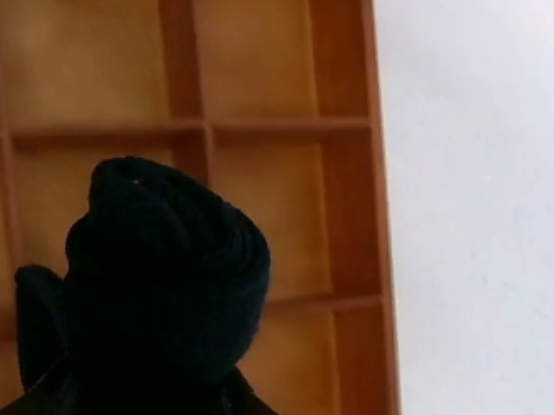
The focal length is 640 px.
Measured from the camera, pixel (402, 218) is 14.9 inches away.
Checking pixel (202, 192) against pixel (161, 132), the one with less depth is pixel (202, 192).
The camera is separated from pixel (497, 353) by 16.1 inches.
Pixel (138, 212) and pixel (440, 187) differ in depth, and the closer of them is pixel (138, 212).
The camera is separated from pixel (338, 278) by 13.5 inches.
